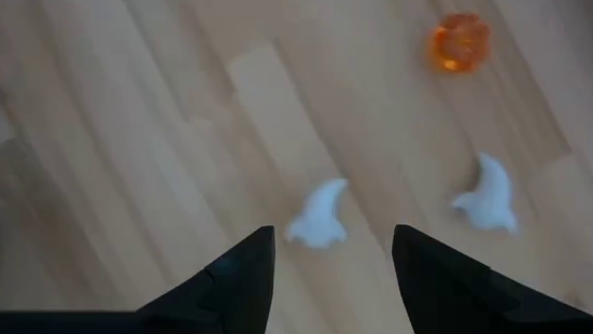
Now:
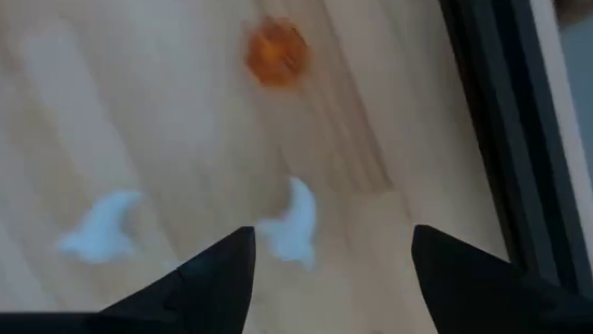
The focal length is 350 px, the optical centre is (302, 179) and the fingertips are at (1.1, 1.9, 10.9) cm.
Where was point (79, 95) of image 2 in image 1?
[282, 102]
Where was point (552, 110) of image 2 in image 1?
out of view
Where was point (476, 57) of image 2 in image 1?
out of view
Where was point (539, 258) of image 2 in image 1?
out of view
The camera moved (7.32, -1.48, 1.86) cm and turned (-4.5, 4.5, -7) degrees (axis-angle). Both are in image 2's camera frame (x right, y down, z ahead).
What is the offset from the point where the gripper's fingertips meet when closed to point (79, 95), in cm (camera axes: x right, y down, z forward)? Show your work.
In image 1: (282, 102)
Lens distortion: small
Without the rotation = (282, 102) rotated by (4.5, -4.5, 7) degrees = (265, 68)
Shift in x = 265 - 79 = 186 px
Pixels from centre = 265 - 302 = -37 px
Depth = (focal length × move right - pixels from centre × move ahead) / shift = (350 × 7.32 - (-37) × 1.86) / 186 = (2562 - (-68.82)) / 186 = 2630.82 / 186 = 14.1 cm
Right of the camera = (x - centre x) × depth / focal length = (79 - 302) × 14.1 / 350 = -9.0 cm
Down from the camera = (y - centre y) × depth / focal length = (95 - 179) × 14.1 / 350 = -3.4 cm
Offset = (right, down, depth) - fingertips = (-9.0, -3.4, 14.1) - (1.1, 1.9, 10.9) = (-10.1, -5.3, 3.2) cm
Between the fingers? no
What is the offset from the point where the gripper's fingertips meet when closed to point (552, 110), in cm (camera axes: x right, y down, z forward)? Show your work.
In image 1: out of view, so can't triangulate
Estimated depth ≈ 12.8 cm
Right of the camera ≈ 9.3 cm
Down from the camera ≈ -2.6 cm
Offset = (right, down, depth) - fingertips = (9.3, -2.6, 12.8) - (1.1, 1.9, 10.9) = (8.2, -4.5, 1.9) cm
Between the fingers? no
